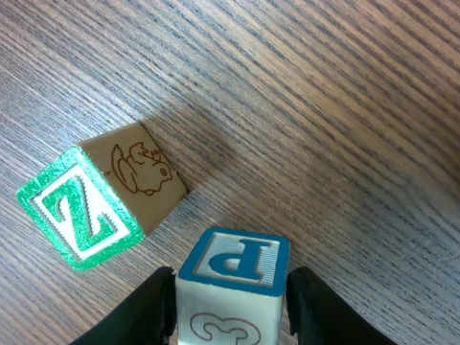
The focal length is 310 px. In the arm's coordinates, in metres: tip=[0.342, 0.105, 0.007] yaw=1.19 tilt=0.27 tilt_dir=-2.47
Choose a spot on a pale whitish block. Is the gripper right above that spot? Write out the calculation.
Pale whitish block: at (231, 277)
Going straight down, the gripper lands at: (234, 283)
Error right in the image ~ 0.001 m
Error up in the image ~ 0.008 m
Image right, in the arm's axes = (cos(yaw), sin(yaw)) = (cos(1.19), sin(1.19)) = (0.372, 0.928)
Image up, in the arm's axes = (-sin(yaw), cos(yaw)) = (-0.928, 0.372)
Move = error right * image right + error up * image up = 0.001 * (0.372, 0.928) + 0.008 * (-0.928, 0.372) = (-0.007, 0.004) m
Goal = tip + move = (0.342, 0.105) + (-0.007, 0.004) = (0.335, 0.109) m
Length of the move = sqrt((-0.007)**2 + 0.004**2) = 0.008 m
Lined up (within 0.02 m)? 0.008 < 0.02, so yes
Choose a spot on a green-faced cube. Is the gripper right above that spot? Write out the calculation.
Green-faced cube: at (103, 195)
Going straight down, the gripper lands at: (234, 283)
Error right in the image ~ -0.031 m
Error up in the image ~ 0.032 m
Image right, in the arm's axes = (cos(yaw), sin(yaw)) = (cos(1.19), sin(1.19)) = (0.372, 0.928)
Image up, in the arm's axes = (-sin(yaw), cos(yaw)) = (-0.928, 0.372)
Move = error right * image right + error up * image up = -0.031 * (0.372, 0.928) + 0.032 * (-0.928, 0.372) = (-0.041, -0.017) m
Goal = tip + move = (0.342, 0.105) + (-0.041, -0.017) = (0.301, 0.088) m
Length of the move = sqrt((-0.041)**2 + (-0.017)**2) = 0.044 m
Lined up (within 0.02 m)? 0.044 >= 0.02, so no
